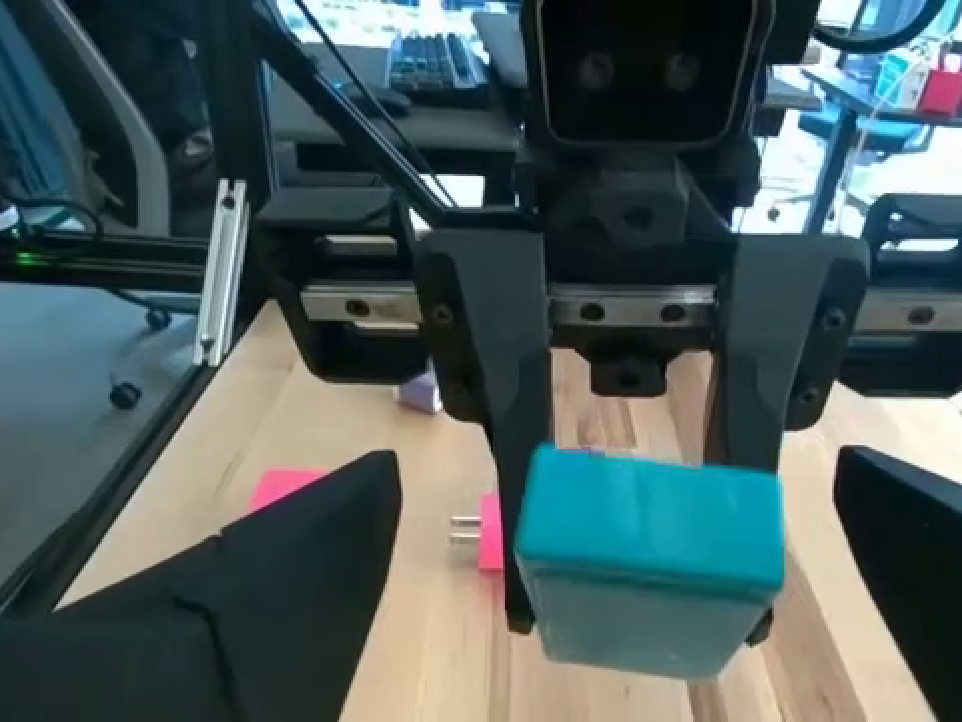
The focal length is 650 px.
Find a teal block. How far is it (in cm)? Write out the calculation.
Pixel: (648, 548)
Endpoints: (513, 551), (780, 581)
Apparent size = √((780 - 513)² + (581 - 551)²) = 269 px
Physical size ≈ 3.5 cm
Distance from the camera = focal length × physical size / apparent size = 650 × 3.5 / 269 = 8.5 cm
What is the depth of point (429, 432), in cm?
46.2
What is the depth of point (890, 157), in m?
3.213
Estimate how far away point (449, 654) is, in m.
0.324
